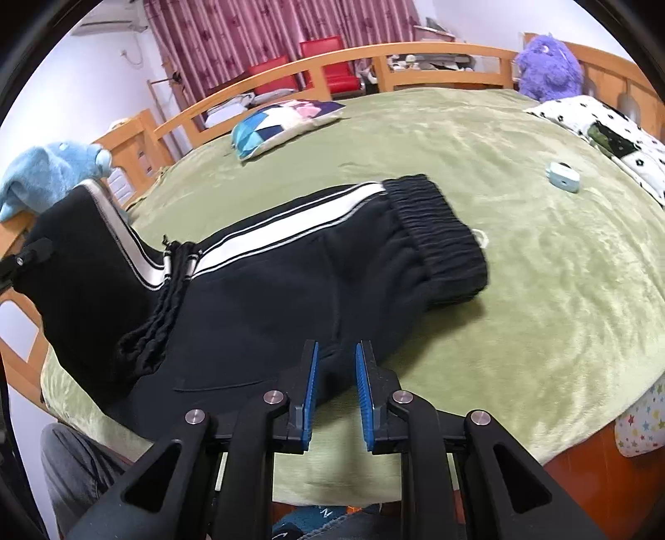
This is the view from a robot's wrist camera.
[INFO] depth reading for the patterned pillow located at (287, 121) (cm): 62.1
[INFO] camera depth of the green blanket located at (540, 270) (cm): 19.6
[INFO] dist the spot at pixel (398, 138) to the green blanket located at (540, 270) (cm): 43.4
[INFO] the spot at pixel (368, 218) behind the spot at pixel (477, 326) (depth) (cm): 4.1
